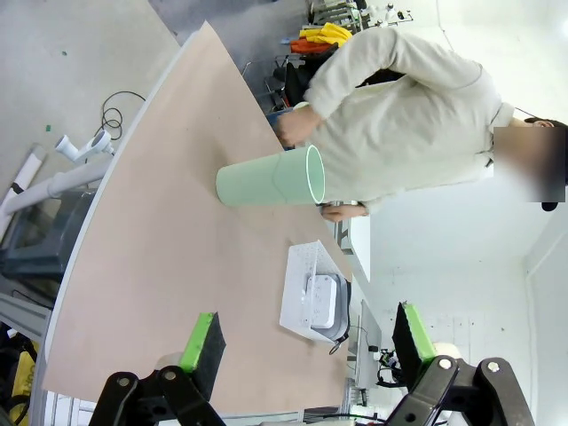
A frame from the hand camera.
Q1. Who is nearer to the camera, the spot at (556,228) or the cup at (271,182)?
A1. The cup at (271,182)

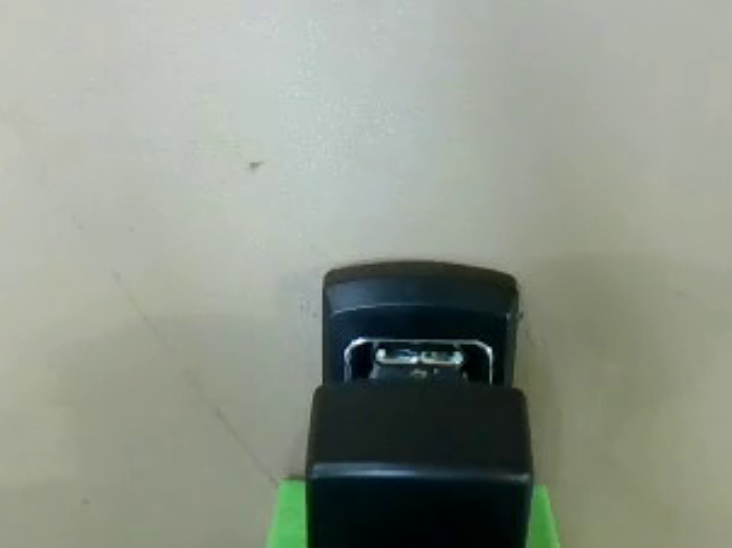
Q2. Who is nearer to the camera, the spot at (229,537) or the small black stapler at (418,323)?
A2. The small black stapler at (418,323)

